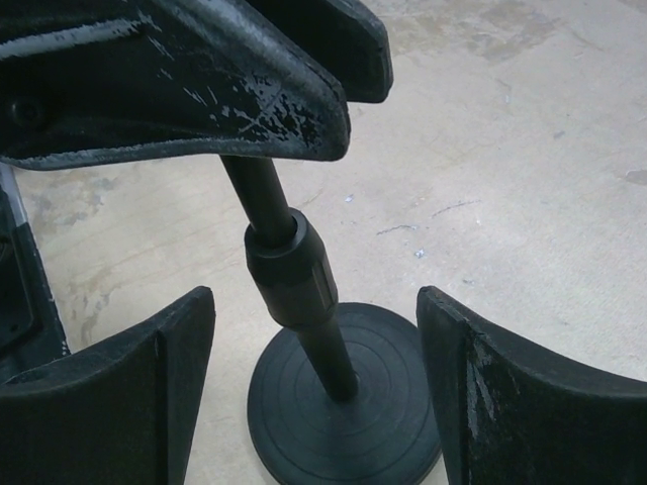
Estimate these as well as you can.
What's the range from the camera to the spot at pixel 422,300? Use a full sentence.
The distance between the lens and the spot at pixel 422,300 is 6in.
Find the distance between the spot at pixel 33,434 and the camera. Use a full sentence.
The depth at the spot at pixel 33,434 is 2in.
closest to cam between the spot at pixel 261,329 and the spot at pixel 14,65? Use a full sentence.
In this photo, of the spot at pixel 261,329 and the spot at pixel 14,65, the one closer to the camera is the spot at pixel 14,65.
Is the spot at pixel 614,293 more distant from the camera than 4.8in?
yes
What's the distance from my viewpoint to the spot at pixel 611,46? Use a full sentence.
The camera's distance to the spot at pixel 611,46 comes out to 14in.
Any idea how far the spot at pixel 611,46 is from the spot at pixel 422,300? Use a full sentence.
The vector from the spot at pixel 611,46 to the spot at pixel 422,300 has a length of 13in.
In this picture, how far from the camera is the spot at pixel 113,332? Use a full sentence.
The distance from the camera to the spot at pixel 113,332 is 12in.
